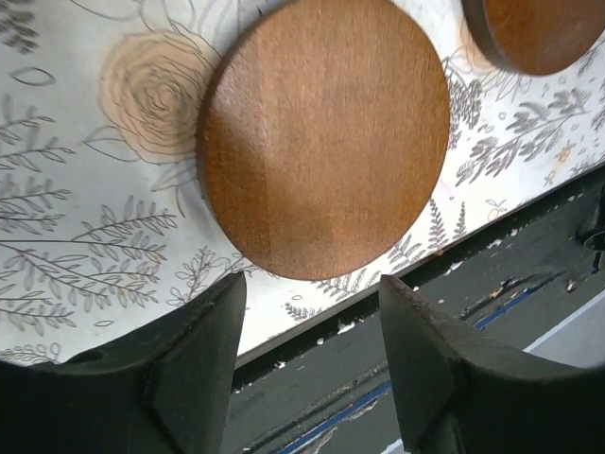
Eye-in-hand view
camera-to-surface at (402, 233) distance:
18.7 centimetres
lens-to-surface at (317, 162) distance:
14.9 centimetres
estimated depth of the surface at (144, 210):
14.1 centimetres
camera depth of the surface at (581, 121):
24.1 centimetres
